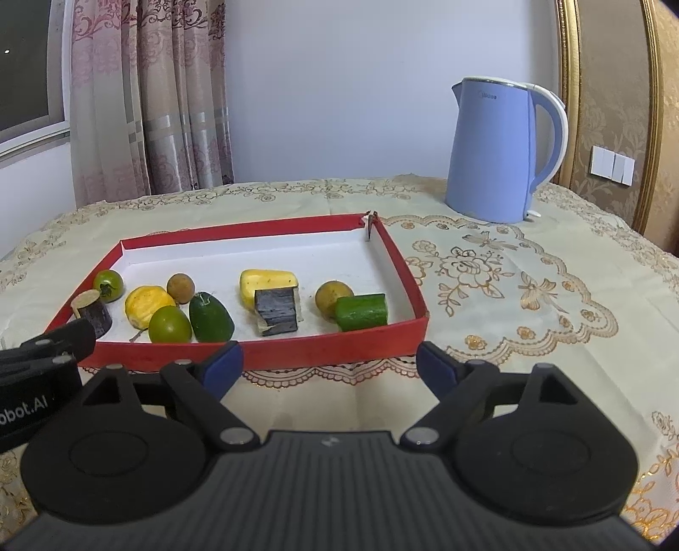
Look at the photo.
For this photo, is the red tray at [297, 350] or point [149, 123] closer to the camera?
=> The red tray at [297, 350] sits closer.
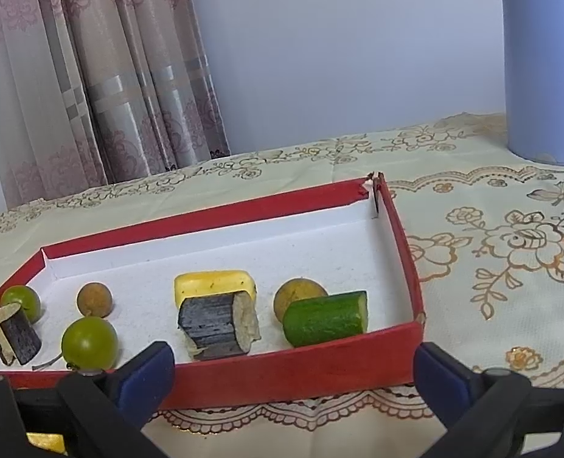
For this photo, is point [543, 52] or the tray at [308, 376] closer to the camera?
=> The tray at [308, 376] sits closer.
